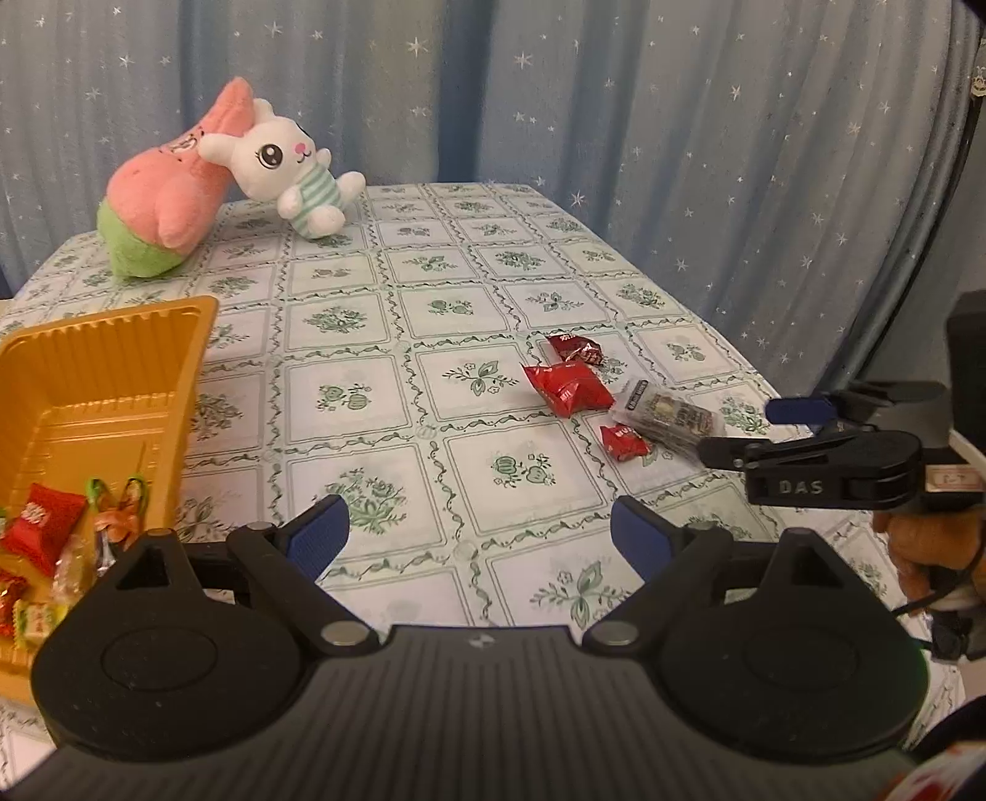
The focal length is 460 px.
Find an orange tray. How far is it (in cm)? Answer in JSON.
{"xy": [97, 393], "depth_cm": 26.3}
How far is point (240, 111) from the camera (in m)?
0.38
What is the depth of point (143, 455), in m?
0.24
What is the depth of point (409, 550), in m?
0.23
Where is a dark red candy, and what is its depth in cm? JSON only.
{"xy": [573, 349], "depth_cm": 35.7}
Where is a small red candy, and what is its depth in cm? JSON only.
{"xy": [570, 387], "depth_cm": 30.0}
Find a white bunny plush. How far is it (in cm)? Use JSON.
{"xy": [275, 159], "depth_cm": 39.9}
